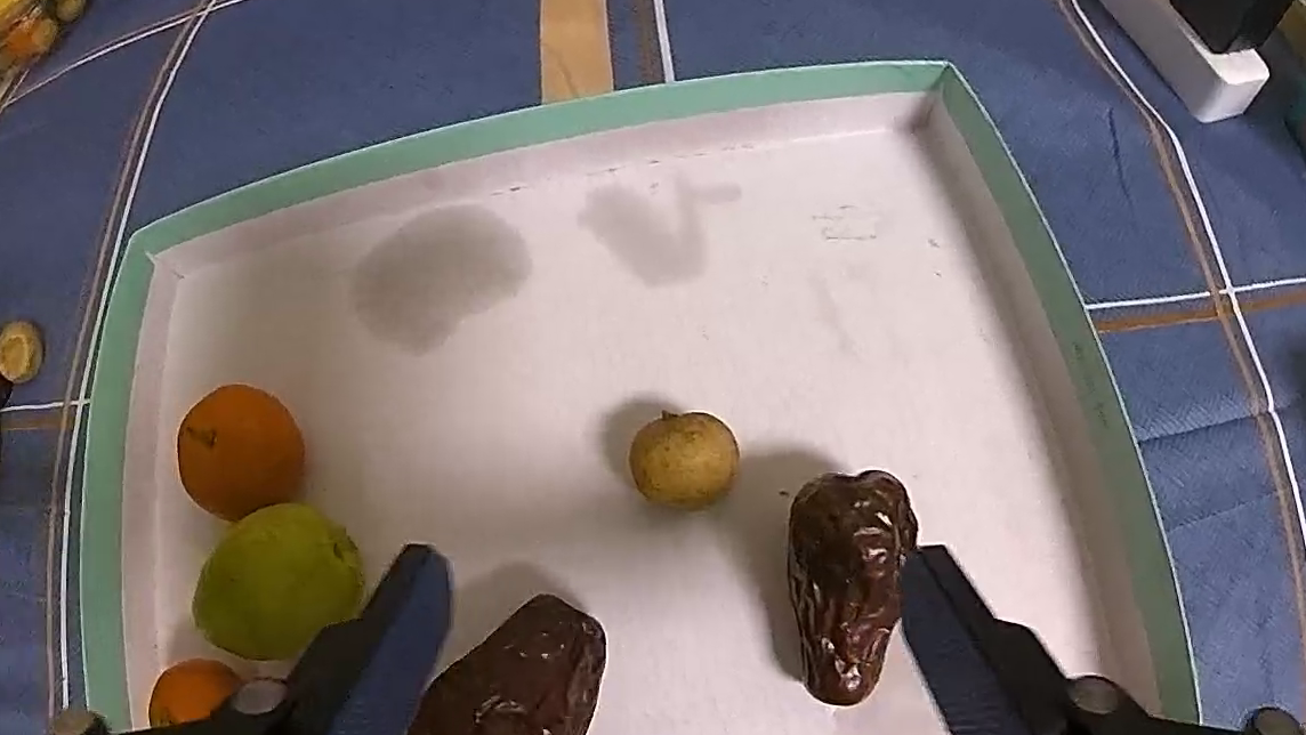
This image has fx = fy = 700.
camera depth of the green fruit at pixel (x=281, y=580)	0.139 m
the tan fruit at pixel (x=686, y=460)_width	0.026 m
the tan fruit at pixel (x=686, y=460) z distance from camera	0.160 m
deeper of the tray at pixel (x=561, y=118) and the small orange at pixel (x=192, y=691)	the tray
